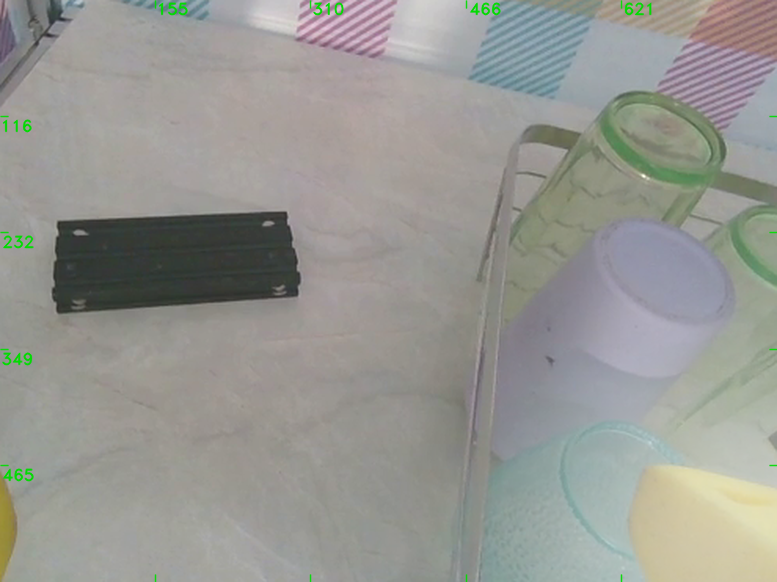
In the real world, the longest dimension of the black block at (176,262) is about 150 mm.
